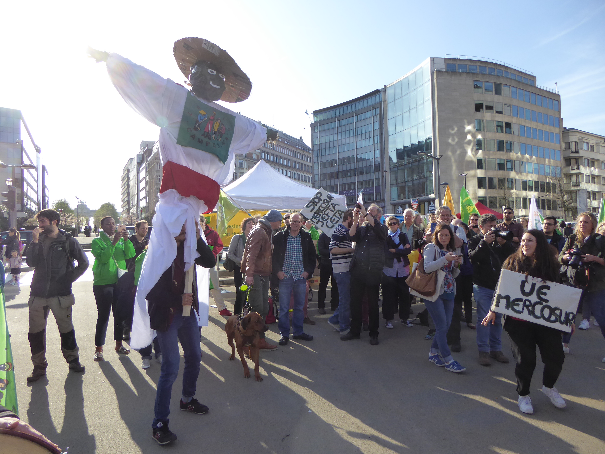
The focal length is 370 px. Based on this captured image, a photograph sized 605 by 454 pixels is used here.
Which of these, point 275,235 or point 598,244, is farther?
point 275,235

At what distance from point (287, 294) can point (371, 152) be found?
60.3 meters

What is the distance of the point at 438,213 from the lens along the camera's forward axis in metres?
6.40

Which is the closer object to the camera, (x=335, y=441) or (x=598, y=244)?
(x=335, y=441)

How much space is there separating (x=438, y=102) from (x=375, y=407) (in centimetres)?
4925

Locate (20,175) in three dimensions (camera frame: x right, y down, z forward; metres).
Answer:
(-53.88, -9.87, 70.19)

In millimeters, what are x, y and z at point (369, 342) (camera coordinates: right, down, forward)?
(1016, 1760, 5609)

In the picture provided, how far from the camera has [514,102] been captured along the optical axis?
49406 mm

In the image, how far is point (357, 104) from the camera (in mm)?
64500

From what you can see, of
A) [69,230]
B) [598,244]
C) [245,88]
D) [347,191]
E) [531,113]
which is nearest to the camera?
[245,88]

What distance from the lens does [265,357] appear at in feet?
16.6

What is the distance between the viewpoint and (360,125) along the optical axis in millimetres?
64062

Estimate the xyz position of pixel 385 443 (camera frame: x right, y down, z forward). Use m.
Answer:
(0.66, 1.74, 2.94)

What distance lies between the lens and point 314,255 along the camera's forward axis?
5.99 meters

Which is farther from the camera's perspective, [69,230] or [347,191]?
[347,191]

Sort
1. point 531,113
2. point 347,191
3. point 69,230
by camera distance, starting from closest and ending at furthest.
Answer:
point 69,230
point 531,113
point 347,191

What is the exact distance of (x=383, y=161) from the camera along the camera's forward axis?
6106 centimetres

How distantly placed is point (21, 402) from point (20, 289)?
10.2 meters

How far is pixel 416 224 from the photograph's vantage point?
7715mm

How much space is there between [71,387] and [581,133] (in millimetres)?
81121

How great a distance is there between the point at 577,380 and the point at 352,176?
210 ft

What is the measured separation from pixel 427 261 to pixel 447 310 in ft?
2.37

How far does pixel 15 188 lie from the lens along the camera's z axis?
1600 centimetres
